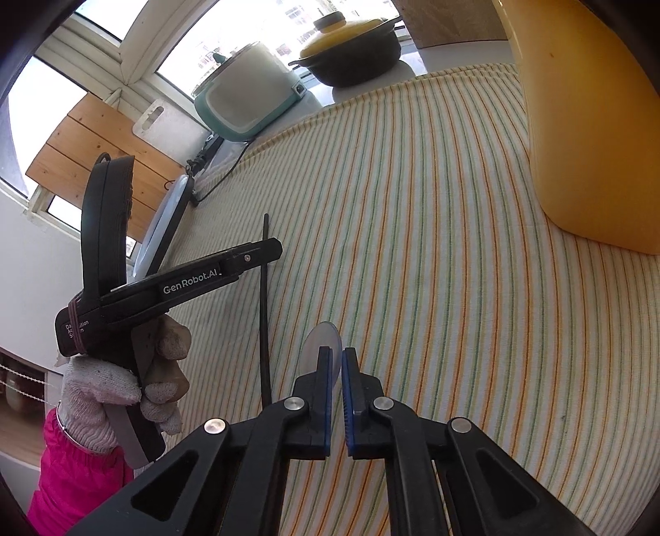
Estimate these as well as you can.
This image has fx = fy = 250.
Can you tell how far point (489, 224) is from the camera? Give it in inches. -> Depth: 5.1 in.
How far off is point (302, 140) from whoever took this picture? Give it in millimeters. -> About 277 mm from the camera.
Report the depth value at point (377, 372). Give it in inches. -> It's about 5.4 in away.
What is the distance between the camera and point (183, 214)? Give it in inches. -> I'd say 13.9 in.
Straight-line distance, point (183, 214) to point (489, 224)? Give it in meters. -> Close to 0.415 m.
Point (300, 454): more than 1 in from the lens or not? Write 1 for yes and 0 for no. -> 1
